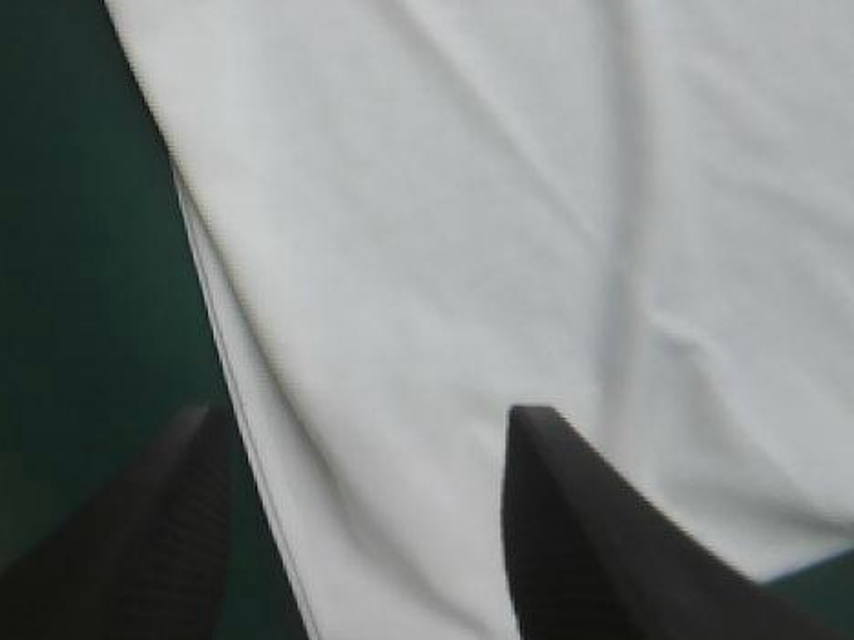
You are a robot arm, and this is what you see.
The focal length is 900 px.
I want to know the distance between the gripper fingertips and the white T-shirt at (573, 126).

0.207m

